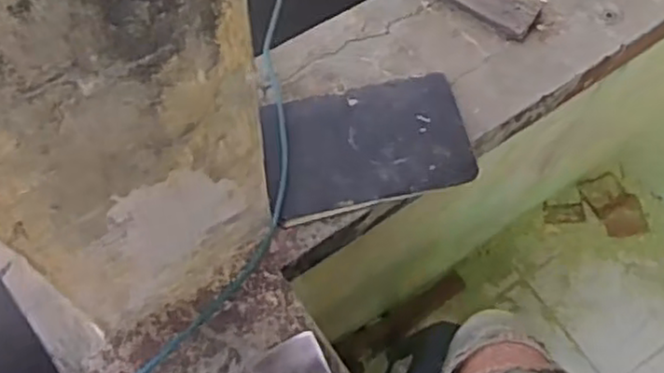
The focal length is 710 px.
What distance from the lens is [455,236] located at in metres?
1.385

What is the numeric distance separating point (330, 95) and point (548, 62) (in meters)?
0.259

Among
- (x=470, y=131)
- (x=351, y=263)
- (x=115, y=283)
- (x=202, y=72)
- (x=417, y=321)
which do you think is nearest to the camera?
(x=202, y=72)

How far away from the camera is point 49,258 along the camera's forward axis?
19.33 inches

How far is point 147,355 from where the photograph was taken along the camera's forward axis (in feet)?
2.200

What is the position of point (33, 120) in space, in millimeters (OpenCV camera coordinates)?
(-154, -34, 365)

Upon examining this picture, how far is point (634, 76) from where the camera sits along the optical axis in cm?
156.6

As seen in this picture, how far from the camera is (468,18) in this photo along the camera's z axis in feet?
2.736

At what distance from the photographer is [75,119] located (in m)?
0.388

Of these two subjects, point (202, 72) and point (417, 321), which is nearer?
point (202, 72)

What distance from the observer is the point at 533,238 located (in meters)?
1.701

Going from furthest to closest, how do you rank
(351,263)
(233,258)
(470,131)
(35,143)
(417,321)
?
(417,321) > (351,263) > (470,131) > (233,258) > (35,143)

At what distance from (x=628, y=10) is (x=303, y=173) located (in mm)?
453

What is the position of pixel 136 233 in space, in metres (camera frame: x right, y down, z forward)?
(-0.150, 0.036, 0.543)

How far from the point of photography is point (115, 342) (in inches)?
26.30

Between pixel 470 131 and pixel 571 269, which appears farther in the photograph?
pixel 571 269

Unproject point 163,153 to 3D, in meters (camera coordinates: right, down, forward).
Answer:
(-0.114, -0.022, 0.477)

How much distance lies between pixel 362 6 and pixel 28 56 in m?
0.554

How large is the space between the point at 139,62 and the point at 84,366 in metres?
0.384

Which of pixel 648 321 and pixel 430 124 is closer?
pixel 430 124

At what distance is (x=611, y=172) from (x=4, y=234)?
1.615 m

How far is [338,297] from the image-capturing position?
1.246 meters

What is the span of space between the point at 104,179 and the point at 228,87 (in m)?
0.100
